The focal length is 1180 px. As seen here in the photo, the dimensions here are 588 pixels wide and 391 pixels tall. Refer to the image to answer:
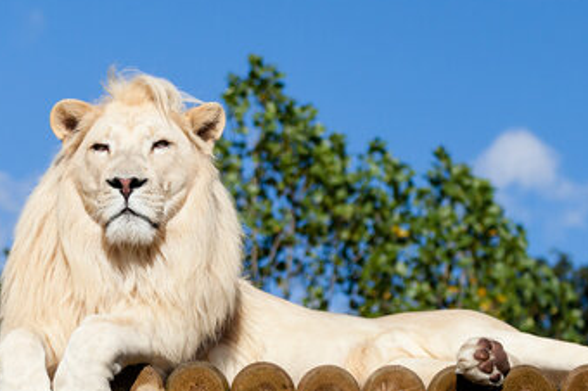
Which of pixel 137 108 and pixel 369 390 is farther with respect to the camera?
pixel 137 108

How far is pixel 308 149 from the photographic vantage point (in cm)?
881

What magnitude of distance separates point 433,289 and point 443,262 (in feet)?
0.73

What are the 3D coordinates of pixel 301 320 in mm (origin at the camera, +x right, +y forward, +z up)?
(27, 4105, -437)

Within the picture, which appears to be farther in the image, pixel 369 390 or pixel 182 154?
pixel 182 154

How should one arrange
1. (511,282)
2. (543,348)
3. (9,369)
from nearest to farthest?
(9,369)
(543,348)
(511,282)

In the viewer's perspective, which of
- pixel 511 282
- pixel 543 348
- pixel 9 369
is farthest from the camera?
pixel 511 282

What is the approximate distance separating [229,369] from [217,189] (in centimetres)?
59

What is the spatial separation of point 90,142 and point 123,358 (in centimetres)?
82

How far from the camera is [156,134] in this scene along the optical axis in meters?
3.76

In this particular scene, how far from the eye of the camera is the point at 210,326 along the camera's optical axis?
12.1ft

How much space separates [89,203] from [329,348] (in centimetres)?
96

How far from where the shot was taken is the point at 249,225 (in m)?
8.63

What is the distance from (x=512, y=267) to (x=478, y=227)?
1.29 ft

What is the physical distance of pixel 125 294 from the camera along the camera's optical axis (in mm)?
3560

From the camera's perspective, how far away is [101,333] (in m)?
3.18

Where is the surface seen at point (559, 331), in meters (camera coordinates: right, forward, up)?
(2.06, 9.13, -1.05)

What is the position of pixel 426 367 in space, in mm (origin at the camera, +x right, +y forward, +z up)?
(424, 3771, -552)

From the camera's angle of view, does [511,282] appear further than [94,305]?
Yes

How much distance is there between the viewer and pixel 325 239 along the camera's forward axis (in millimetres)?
8853

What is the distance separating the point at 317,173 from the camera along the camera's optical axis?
874 centimetres

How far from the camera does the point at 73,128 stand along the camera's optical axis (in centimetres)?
393

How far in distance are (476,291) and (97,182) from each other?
17.9 ft
